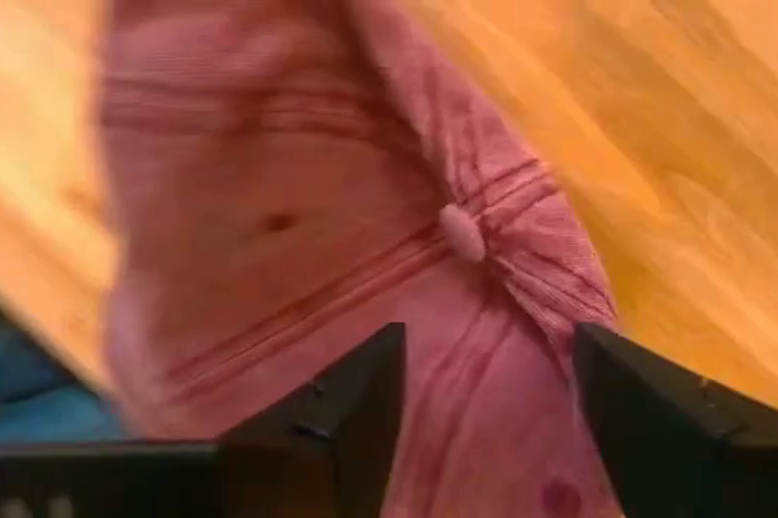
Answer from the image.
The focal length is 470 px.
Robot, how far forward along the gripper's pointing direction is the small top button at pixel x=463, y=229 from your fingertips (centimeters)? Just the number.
3.4
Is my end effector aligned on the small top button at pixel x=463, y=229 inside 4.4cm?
Yes
